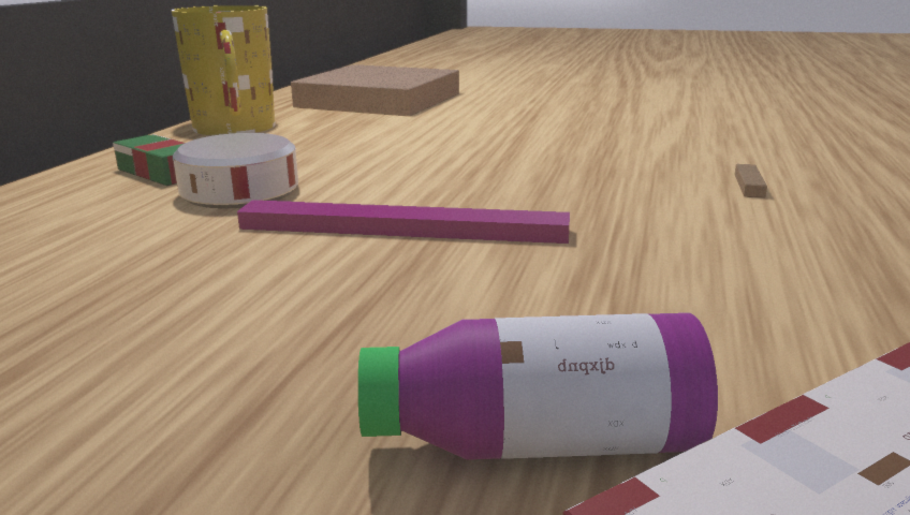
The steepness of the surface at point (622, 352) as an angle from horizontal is 33°.
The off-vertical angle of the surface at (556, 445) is 22°.
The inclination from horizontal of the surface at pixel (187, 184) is 90°.
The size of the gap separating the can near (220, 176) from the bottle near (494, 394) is 10.8 inches.
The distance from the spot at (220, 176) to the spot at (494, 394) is 13.0 inches.
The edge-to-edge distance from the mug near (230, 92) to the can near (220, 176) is 4.3 inches.
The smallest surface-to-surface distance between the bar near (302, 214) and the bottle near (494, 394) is 6.6 inches.
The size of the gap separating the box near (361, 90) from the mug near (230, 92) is 2.4 inches.
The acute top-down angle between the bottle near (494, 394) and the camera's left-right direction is 3°.
